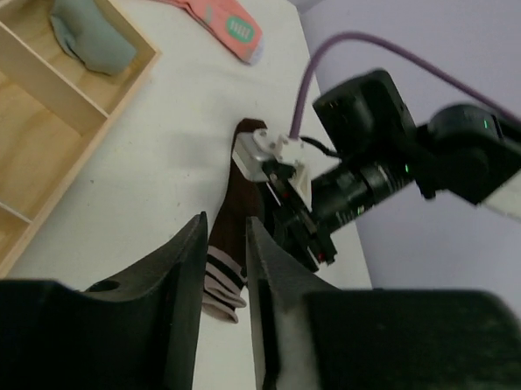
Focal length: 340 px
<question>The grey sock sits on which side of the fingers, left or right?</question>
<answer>Left.</answer>
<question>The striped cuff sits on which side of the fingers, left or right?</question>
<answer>Left.</answer>
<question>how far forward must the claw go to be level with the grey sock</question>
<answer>9 in.</answer>
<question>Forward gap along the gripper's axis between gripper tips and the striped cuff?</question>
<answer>3 in.</answer>
